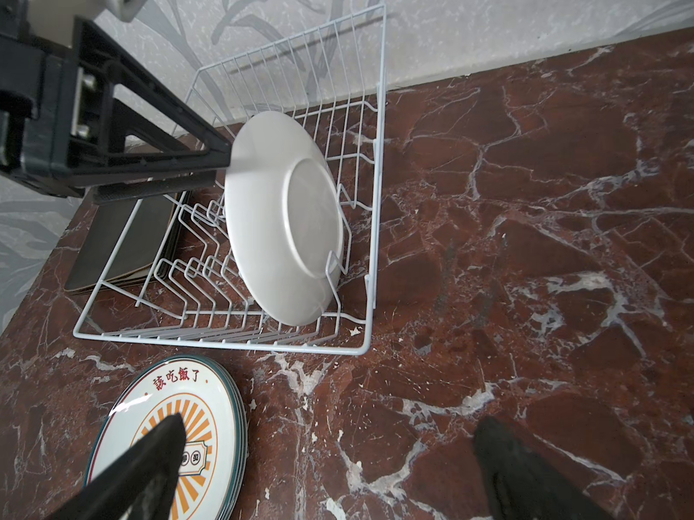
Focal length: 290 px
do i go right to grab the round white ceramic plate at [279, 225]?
no
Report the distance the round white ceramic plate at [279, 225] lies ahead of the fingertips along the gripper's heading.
roughly 0.176 meters
